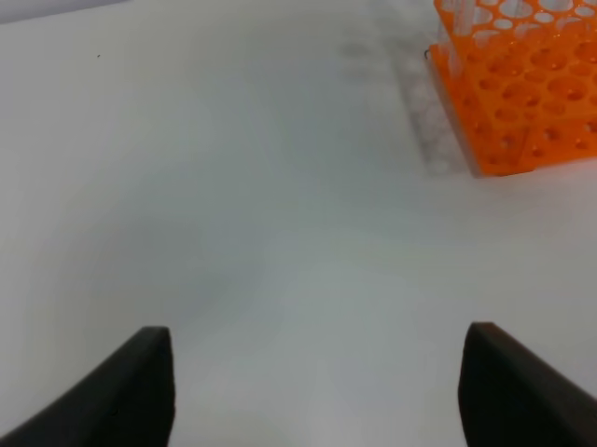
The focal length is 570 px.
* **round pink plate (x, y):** round pink plate not visible
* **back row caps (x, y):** can't see any back row caps
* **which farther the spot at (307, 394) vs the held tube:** no held tube in view
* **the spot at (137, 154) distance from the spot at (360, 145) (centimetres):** 20.4
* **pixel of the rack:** (532, 103)
